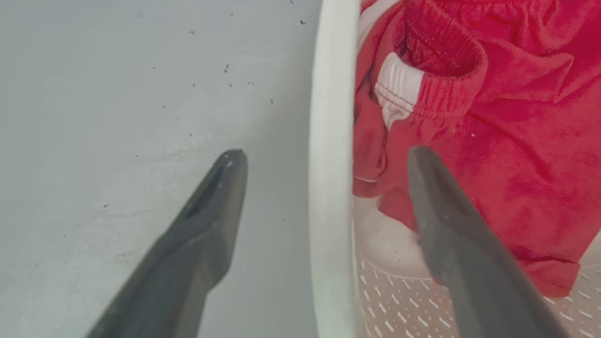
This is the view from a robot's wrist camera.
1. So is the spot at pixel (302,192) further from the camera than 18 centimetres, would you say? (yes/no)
Yes.
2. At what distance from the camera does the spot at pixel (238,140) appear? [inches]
11.2 inches.
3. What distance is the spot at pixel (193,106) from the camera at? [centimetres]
28.5 centimetres.
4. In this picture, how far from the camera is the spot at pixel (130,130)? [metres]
0.287 metres.
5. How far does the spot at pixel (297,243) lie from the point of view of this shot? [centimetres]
29.4 centimetres.
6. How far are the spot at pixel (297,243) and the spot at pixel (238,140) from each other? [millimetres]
83 millimetres.
